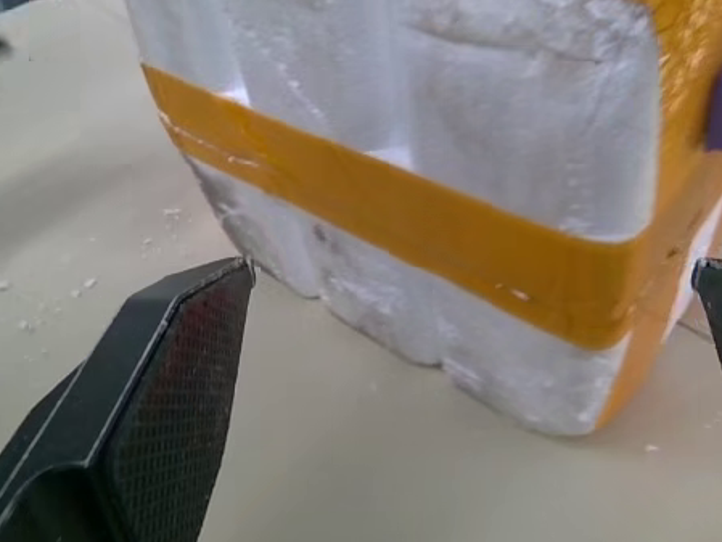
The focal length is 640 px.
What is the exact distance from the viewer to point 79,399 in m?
0.07

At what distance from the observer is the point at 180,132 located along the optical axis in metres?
0.30

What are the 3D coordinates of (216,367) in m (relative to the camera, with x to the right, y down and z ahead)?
(-0.019, 0.013, 0.086)

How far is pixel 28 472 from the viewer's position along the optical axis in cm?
5.8

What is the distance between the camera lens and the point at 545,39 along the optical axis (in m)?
0.12

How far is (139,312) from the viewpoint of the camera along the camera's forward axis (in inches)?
3.02

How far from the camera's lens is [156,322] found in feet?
0.24

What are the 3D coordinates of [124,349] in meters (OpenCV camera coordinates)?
(-0.026, 0.009, 0.071)

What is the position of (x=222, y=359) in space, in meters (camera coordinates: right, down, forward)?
(-0.019, 0.012, 0.089)

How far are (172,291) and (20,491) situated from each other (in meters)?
0.03

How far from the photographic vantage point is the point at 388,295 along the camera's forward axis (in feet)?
0.89

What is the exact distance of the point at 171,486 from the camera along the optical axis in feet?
0.23

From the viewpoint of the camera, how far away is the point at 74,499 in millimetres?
60
